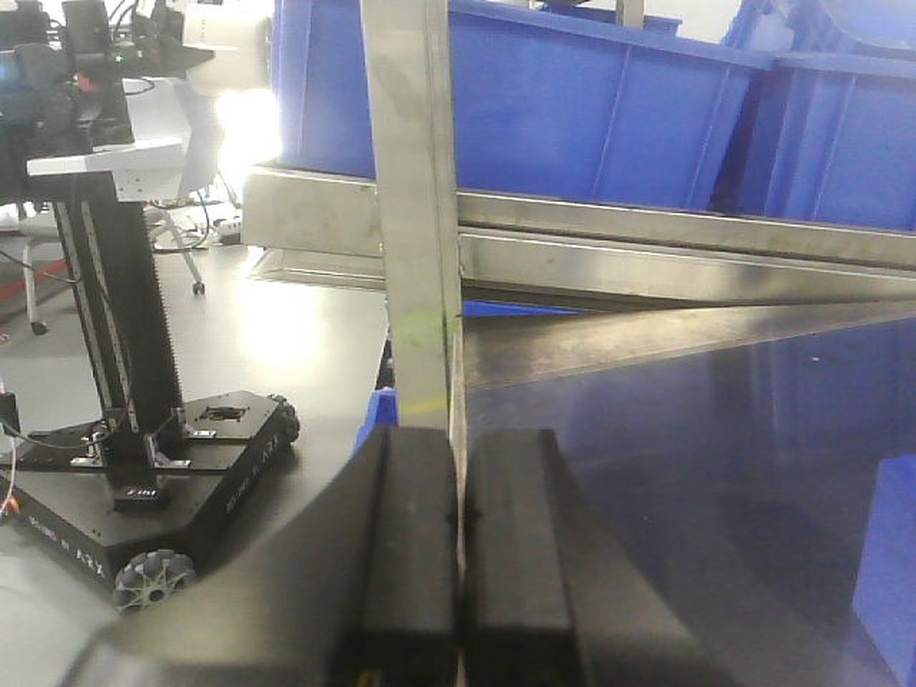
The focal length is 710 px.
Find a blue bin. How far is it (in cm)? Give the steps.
Position in the image: (832, 156)
Opposite edges: (825, 220), (842, 55)
Apparent size = √((842 − 825)² + (220 − 55)²) = 166 px
Real size ≈ 14.4 cm
Depth = focal length × real size / apparent size = 710 × 14.4 / 166 = 61.6 cm
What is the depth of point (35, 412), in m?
1.999
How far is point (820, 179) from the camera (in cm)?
64.5
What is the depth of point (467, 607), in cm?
7.9
